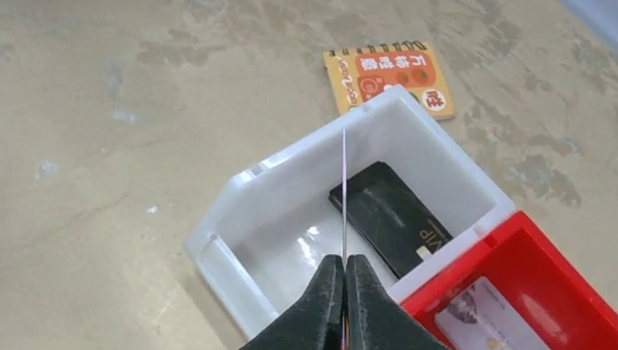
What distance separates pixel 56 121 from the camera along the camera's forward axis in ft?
1.358

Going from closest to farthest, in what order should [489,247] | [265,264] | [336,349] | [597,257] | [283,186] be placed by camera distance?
[336,349] < [489,247] < [283,186] < [265,264] < [597,257]

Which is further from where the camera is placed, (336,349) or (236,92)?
(236,92)

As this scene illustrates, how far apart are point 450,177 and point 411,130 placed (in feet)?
0.142

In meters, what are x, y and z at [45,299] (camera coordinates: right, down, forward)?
(-0.172, 0.082, 0.344)

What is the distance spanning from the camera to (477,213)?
34.3cm

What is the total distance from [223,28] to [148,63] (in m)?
0.075

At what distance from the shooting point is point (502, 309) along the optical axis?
1.183 feet

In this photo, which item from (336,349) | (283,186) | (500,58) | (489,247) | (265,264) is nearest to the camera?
(336,349)

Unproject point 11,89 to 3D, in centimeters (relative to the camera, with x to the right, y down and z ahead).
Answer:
(-23.2, -6.6, 42.5)

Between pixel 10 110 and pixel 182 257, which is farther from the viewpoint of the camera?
pixel 10 110

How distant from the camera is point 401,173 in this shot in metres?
0.398

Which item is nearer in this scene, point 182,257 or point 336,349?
point 336,349

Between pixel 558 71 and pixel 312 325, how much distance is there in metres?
0.497

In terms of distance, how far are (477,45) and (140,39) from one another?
31.5 centimetres

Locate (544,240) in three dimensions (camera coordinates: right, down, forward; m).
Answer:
(0.149, 0.041, 0.312)

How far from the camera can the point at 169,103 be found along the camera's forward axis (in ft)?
1.418

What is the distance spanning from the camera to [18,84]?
1.402ft

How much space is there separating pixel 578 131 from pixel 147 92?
38.4 centimetres

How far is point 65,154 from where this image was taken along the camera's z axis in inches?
15.75

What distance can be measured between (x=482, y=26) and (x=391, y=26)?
9.7 cm

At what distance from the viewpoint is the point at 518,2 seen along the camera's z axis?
1.783 feet

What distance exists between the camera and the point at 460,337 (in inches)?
13.77
